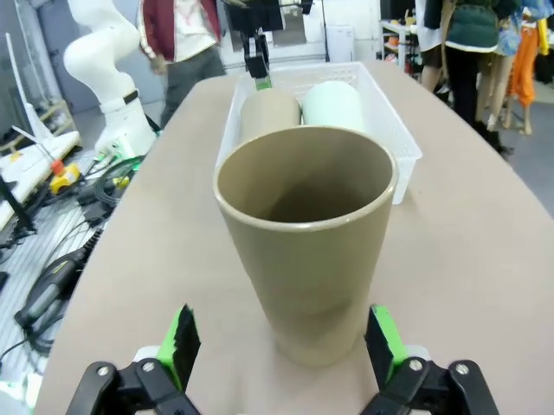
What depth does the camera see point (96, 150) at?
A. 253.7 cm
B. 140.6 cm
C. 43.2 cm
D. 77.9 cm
D.
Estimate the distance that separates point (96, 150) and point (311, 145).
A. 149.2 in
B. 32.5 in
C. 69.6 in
B.
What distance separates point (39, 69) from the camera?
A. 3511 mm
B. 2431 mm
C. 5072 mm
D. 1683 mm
B.
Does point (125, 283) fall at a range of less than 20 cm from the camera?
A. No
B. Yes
A.
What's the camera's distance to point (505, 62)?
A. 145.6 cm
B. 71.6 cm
A.
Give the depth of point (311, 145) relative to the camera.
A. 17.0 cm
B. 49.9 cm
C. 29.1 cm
A.
